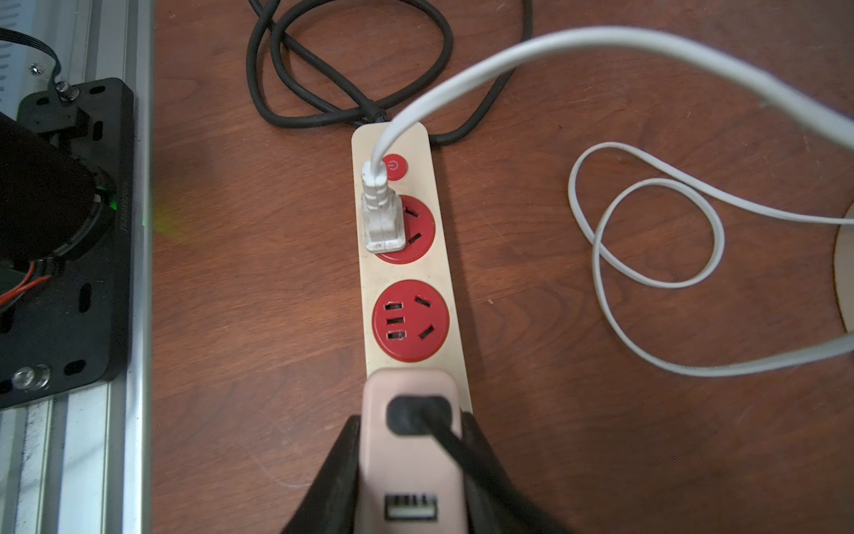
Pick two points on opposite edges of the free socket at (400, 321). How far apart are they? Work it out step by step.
Real span ≈ 3.6 cm
Edges: (372, 321), (449, 321)
Apparent span = 449 − 372 = 77 px
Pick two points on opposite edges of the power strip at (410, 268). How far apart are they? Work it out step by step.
Real span ≈ 4.4 cm
Edges: (360, 277), (448, 263)
Apparent span = √((448 − 360)² + (277 − 263)²) = 89 px
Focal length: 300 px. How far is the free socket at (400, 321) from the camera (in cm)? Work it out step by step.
Depth = focal length × real span ÷ apparent span = 300 × 3.6 ÷ 77 = 14.0 cm
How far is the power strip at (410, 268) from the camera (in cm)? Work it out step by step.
Depth = focal length × real span ÷ apparent span = 300 × 4.4 ÷ 89 = 14.8 cm
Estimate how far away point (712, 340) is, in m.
0.165
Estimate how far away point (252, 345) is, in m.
0.165
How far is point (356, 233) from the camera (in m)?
0.183
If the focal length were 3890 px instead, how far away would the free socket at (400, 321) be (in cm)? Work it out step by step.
Depth = focal length × real span ÷ apparent span = 3890 × 3.6 ÷ 77 = 181.9 cm
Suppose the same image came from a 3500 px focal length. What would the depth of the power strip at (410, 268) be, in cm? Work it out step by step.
Depth = focal length × real span ÷ apparent span = 3500 × 4.4 ÷ 89 = 173.0 cm
